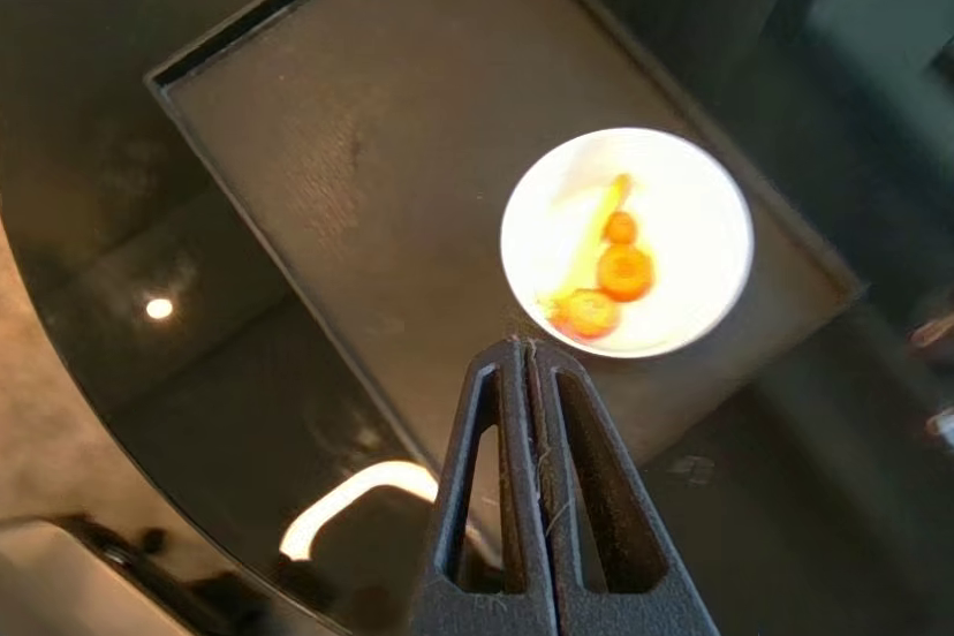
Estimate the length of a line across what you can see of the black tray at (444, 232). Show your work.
Physical size ≈ 25.5 cm
Edge pixels: (325, 326), (657, 66)
Size in pixels = sqrt((657 - 325)^2 + (326 - 66)^2) = 422 px
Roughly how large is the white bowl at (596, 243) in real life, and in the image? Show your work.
Physical size ≈ 12.8 cm
Edge pixels: (501, 243), (752, 243)
Size in pixels = 752 - 501 = 251 px
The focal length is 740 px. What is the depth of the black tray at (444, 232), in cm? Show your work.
Depth = focal length * physical size / size in pixels = 740 * 25.5 / 422 = 44.7 cm
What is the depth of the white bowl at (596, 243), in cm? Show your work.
Depth = focal length * physical size / size in pixels = 740 * 12.8 / 251 = 37.7 cm
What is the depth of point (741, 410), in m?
0.409
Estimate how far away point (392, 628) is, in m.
0.394
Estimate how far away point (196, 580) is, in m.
0.848
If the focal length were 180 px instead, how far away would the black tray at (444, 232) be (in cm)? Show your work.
Depth = focal length * physical size / size in pixels = 180 * 25.5 / 422 = 10.9 cm
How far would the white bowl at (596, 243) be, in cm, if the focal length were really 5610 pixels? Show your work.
Depth = focal length * physical size / size in pixels = 5610 * 12.8 / 251 = 286.1 cm
